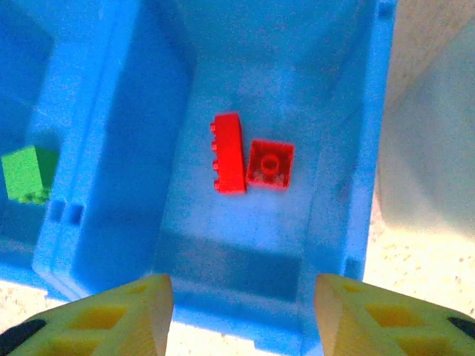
**Question:** Reading the image from its left edge, does the green lego @ (28, 167) come later than the red lego @ (226, 144)?
a: no
b: yes
**Answer:** a

**Question:** Suppose the red lego @ (226, 144) gets towed away from the green lego @ (28, 167). Which side of the red lego @ (226, 144) is at the back, right or left?
a: left
b: right
**Answer:** a

